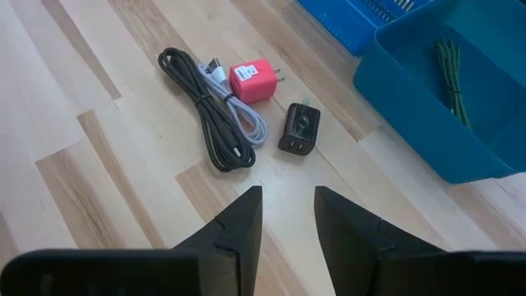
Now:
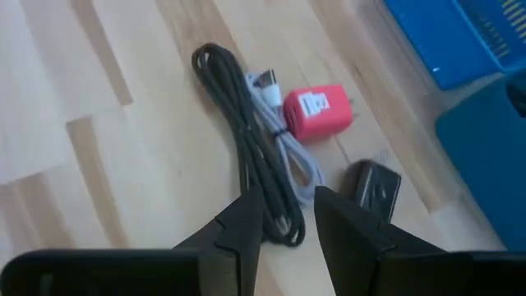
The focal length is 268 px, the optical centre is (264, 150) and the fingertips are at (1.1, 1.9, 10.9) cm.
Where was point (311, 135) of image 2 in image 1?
[250, 94]
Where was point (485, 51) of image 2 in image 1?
[365, 20]
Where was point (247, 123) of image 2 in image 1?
[203, 94]
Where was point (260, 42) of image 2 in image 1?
[208, 44]
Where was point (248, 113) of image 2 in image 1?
[203, 88]
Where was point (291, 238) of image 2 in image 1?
[245, 162]
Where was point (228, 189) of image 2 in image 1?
[197, 142]
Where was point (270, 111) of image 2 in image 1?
[218, 84]
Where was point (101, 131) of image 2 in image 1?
[102, 119]
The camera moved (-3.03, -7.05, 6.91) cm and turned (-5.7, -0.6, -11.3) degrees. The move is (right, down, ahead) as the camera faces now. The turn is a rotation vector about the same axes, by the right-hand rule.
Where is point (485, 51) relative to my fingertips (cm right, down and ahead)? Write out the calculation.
Same point in image 1: (365, 20)
Lens distortion: small
Corrected for the turn = (365, 20) rotated by (5.7, 0.6, 11.3) degrees = (401, 9)
Parallax in x = 401 - 485 = -84 px
Pixels from centre = 401 - 264 = 137 px
Depth = (focal length · move right - pixels from centre · move ahead) / parallax = (268 · (-3.03) - 137 · 6.91) / (-84) = (-812.04 - 946.67) / (-84) = -1758.71 / (-84) = 20.9 cm
Right of the camera ≈ 17.5 cm
Down from the camera ≈ -7.9 cm
From the fingertips = (right, down, depth) - fingertips = (17.5, -7.9, 20.9) - (1.1, 1.9, 10.9) = (16.4, -9.8, 10.0) cm
Between the fingers? no
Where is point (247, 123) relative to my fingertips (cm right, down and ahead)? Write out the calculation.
Same point in image 1: (203, 94)
Lens distortion: small
Corrected for the turn = (203, 94) rotated by (5.7, 0.6, 11.3) degrees = (219, 55)
Parallax in y = 55 - 123 = -68 px
Pixels from centre = 55 - 150 = -95 px
Depth = (focal length · move down - pixels from centre · move ahead) / parallax = (268 · (-7.05) - (-95) · 6.91) / (-68) = (-1889.4 - (-656.45)) / (-68) = -1232.95 / (-68) = 18.1 cm
Right of the camera = (x - centre x) · depth / focal length = (247 - 264) · 18.1 / 268 = -1.1 cm
Down from the camera = (y - centre y) · depth / focal length = (123 - 150) · 18.1 / 268 = -1.8 cm
From the fingertips = (right, down, depth) - fingertips = (-1.1, -1.8, 18.1) - (1.1, 1.9, 10.9) = (-2.2, -3.7, 7.2) cm
Between the fingers? no
